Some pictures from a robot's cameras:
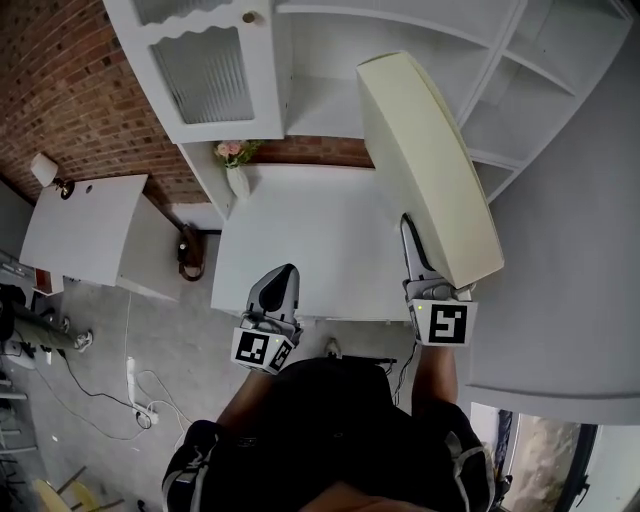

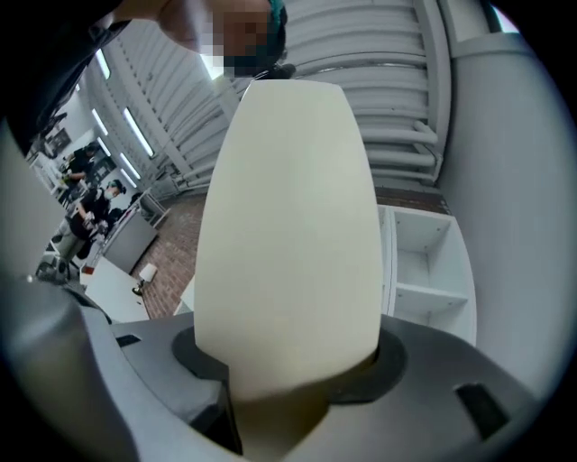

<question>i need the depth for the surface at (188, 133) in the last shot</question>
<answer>165.9 cm.</answer>
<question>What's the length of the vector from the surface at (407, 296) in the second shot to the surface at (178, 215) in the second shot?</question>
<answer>298.5 cm.</answer>
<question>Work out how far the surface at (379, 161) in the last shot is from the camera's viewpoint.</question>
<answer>86.8 cm.</answer>
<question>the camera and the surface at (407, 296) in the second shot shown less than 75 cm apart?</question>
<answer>Yes.</answer>
